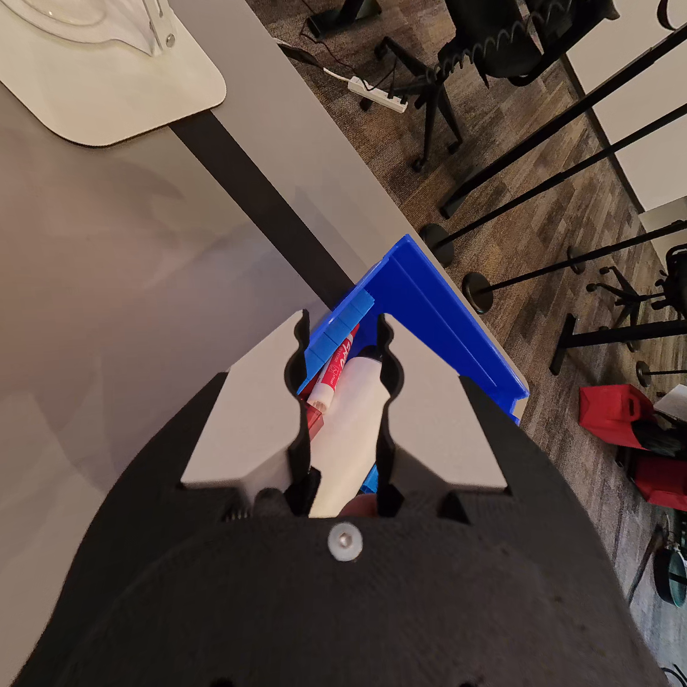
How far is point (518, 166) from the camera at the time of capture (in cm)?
213.6

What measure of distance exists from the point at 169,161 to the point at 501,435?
33.0cm

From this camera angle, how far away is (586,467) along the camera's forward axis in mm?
1954

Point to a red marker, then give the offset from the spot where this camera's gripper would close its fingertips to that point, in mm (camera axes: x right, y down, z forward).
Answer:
(334,368), offset (-8, 36, 97)

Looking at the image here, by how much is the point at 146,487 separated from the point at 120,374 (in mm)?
203

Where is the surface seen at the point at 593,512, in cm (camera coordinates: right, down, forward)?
(166.3, 112.3, 191.5)

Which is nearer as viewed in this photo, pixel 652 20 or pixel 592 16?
pixel 592 16

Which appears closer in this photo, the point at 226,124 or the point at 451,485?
the point at 451,485

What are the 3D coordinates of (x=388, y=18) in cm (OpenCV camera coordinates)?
(25.6, -183.6, 163.0)

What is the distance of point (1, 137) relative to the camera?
0.678 ft

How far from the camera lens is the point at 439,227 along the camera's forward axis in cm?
154.8

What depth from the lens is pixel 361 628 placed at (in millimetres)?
41

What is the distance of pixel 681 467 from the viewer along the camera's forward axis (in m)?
2.079

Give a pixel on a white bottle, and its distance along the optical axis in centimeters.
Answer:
[353,427], 22.8 centimeters

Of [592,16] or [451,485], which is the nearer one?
[451,485]

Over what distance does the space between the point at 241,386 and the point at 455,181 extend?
202.9cm

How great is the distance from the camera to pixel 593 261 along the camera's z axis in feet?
8.400

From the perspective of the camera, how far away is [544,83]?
2613mm

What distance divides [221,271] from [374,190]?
9.21 inches
